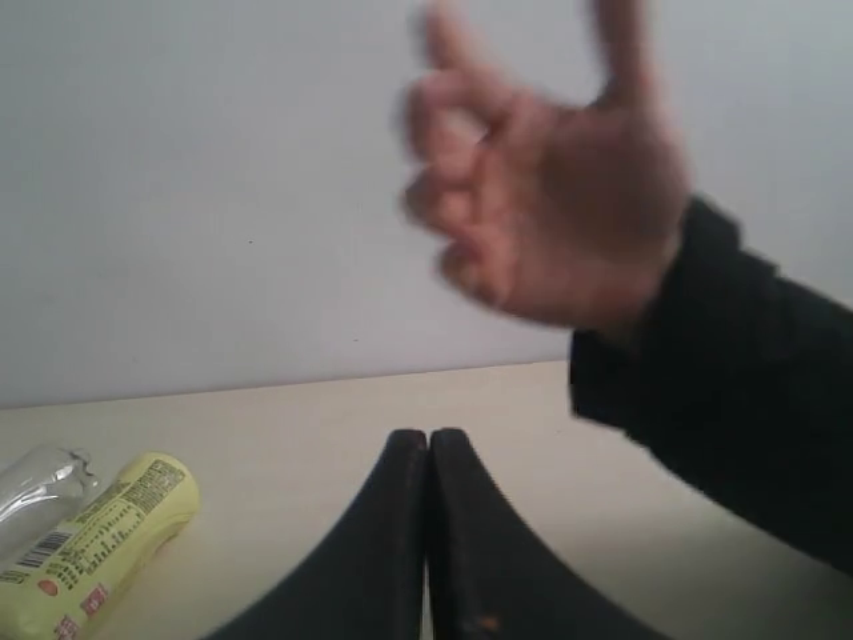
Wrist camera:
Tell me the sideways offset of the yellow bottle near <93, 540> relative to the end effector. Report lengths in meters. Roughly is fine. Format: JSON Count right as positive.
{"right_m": -0.20}
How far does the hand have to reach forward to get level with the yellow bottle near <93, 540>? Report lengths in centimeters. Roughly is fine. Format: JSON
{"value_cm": 23}
